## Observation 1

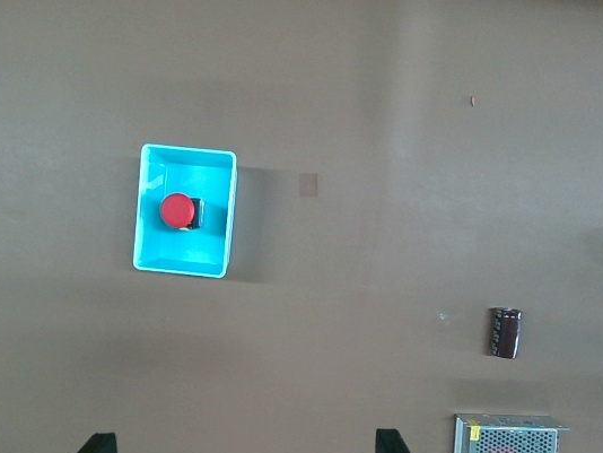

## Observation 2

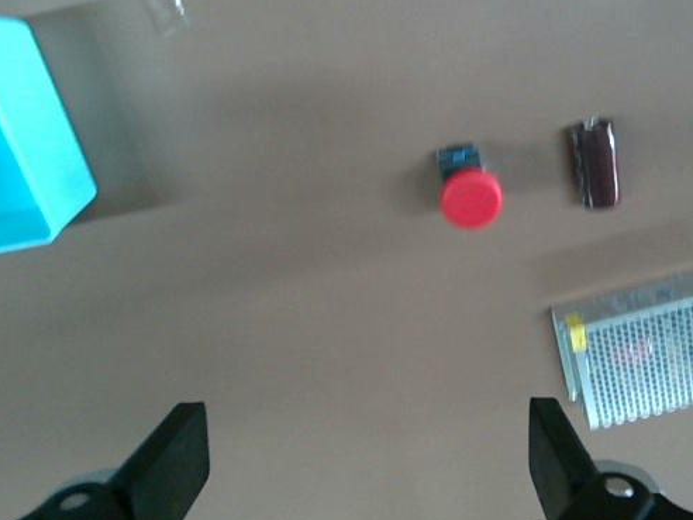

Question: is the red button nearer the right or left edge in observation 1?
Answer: Left

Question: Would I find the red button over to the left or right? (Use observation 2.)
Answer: Right

